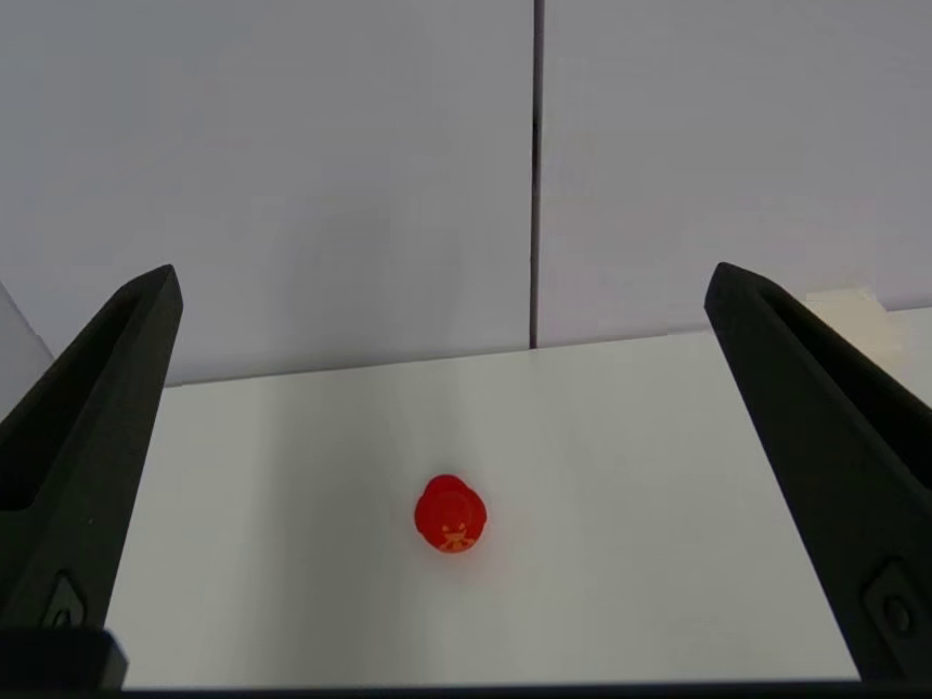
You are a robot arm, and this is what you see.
Do you know how wide the duck is?
A) 93 mm
B) 47 mm
B
